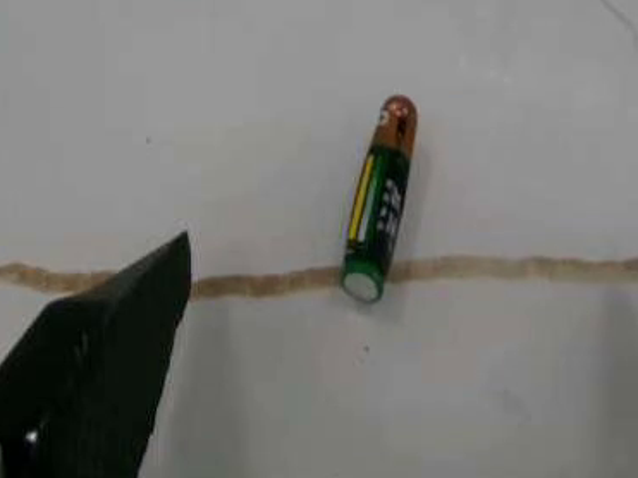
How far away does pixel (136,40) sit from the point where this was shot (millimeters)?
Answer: 176 mm
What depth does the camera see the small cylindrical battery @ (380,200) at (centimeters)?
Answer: 12.6 cm
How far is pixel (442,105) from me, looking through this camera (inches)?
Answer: 6.0 in
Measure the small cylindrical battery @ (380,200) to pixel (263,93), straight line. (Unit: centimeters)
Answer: 5.1 cm
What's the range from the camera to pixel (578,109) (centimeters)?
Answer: 14.9 cm
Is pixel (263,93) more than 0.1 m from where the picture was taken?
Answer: Yes
